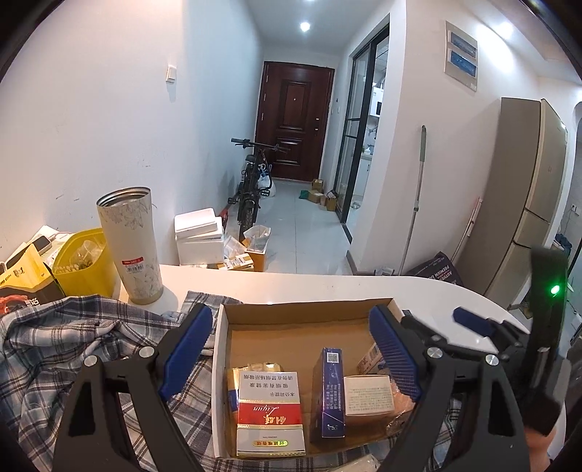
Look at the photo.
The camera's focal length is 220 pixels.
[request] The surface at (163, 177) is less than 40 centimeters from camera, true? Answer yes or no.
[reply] no
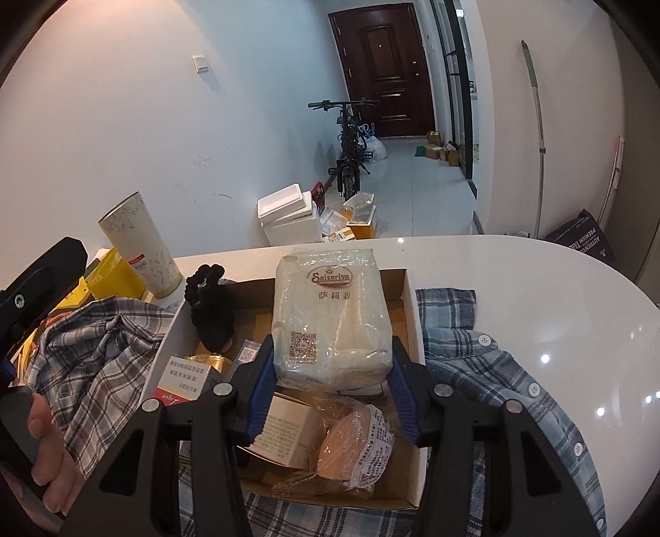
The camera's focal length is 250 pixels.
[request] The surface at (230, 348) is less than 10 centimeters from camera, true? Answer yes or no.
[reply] no
